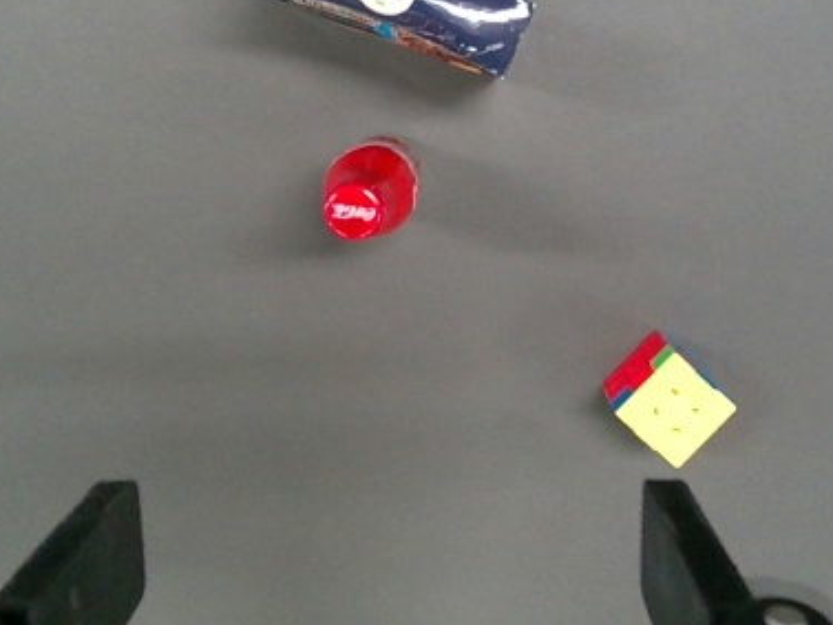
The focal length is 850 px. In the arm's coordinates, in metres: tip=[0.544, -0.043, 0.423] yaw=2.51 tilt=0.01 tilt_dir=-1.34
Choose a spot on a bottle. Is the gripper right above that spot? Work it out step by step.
Bottle: at (370, 182)
Spot straight below the gripper: (433, 206)
Error right in the picture ≈ -0.027 m
Error up in the picture ≈ 0.032 m
Picture right, in the arm's axes = (cos(yaw), sin(yaw)) = (cos(2.51), sin(2.51)) = (-0.807, 0.590)
Picture up, in the arm's axes = (-sin(yaw), cos(yaw)) = (-0.590, -0.807)
Move = error right × picture right + error up × picture up = -0.027 × (-0.807, 0.590) + 0.032 × (-0.590, -0.807) = (0.003, -0.042) m
New position = tip + move = (0.544, -0.043) + (0.003, -0.042) = (0.547, -0.085) m
Distance to move = √(0.003² + (-0.042)²) = 0.042 m
Lined up (within 0.02 m)? 0.042 ≥ 0.02, so no
